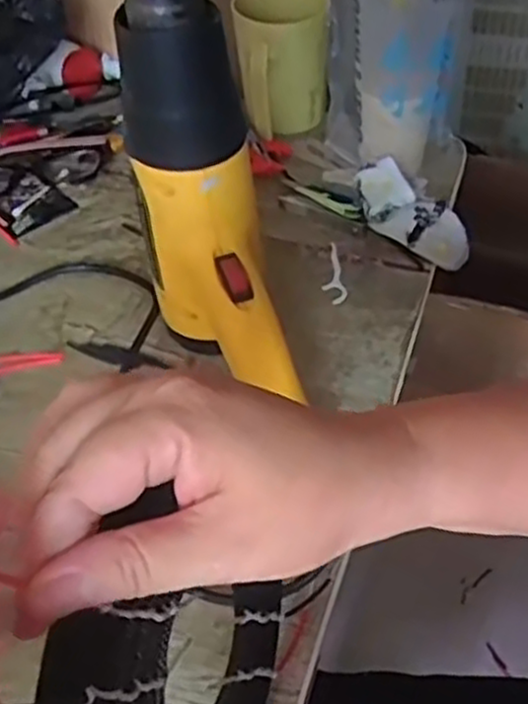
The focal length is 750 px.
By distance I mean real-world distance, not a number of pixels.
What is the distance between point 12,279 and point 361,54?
1.042ft

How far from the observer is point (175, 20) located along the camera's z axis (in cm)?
37.7

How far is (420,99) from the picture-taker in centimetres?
59.4

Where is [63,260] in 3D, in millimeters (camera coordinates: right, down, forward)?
(-152, -70, 605)

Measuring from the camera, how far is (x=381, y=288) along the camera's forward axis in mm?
564

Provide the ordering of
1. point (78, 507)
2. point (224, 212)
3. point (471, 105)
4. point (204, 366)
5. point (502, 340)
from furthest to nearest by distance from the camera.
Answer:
point (471, 105) → point (502, 340) → point (204, 366) → point (224, 212) → point (78, 507)

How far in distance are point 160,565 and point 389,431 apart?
81mm

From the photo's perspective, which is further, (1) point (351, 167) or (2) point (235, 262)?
(1) point (351, 167)

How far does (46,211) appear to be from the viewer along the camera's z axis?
2.141ft

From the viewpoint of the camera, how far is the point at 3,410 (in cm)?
51.0

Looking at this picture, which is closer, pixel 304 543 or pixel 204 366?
pixel 304 543

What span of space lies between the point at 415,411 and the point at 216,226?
225 millimetres

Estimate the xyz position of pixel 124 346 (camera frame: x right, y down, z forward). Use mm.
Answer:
(-96, -3, 542)

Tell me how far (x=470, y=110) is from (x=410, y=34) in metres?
0.970

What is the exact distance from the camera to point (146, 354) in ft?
1.757

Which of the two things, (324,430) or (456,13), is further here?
(456,13)

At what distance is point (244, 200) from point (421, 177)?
265 millimetres

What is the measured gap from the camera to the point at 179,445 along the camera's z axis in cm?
21.4

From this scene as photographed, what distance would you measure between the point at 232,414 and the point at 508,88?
1.370 m

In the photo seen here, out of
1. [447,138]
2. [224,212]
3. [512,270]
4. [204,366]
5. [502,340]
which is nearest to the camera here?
[224,212]

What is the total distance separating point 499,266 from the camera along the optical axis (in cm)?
120.1

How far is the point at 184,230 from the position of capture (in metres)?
0.446

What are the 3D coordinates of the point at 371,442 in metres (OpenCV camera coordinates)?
(0.034, 0.028, 0.231)
